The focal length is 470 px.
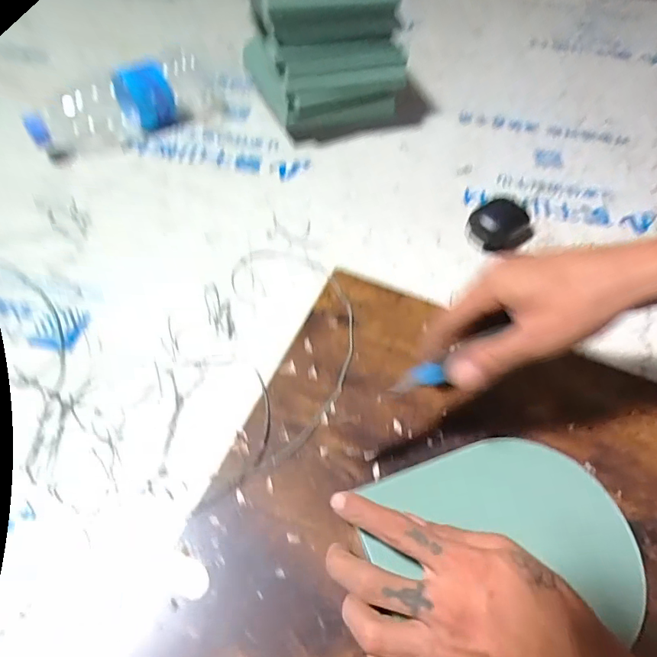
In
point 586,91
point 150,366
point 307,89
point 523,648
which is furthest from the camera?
point 586,91

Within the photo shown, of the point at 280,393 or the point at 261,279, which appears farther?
the point at 261,279

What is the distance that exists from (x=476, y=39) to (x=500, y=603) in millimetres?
832

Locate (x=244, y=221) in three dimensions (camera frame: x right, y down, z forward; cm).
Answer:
(-8.7, -11.0, 48.1)

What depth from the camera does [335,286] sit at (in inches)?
17.34

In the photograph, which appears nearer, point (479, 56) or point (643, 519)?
point (643, 519)

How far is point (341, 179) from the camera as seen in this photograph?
533 millimetres

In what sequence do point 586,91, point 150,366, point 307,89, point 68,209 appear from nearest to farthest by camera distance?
point 150,366, point 68,209, point 307,89, point 586,91

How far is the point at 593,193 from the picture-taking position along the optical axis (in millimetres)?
549

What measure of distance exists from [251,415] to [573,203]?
0.438 m

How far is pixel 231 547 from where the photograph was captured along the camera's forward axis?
0.310 metres

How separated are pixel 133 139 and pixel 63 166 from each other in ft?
0.294

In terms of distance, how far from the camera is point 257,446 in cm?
35.0

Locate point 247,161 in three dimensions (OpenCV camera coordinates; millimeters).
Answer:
(-93, -193, 542)

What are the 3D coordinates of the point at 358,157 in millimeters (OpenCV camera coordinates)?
(36, -203, 557)

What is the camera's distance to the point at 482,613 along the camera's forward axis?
0.244m

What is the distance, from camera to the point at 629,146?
2.021ft

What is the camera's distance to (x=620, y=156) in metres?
0.604

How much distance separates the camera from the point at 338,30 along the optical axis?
50.2 cm

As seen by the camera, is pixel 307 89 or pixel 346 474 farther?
pixel 307 89

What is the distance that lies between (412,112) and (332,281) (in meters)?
0.308

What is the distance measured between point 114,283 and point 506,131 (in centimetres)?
52.1
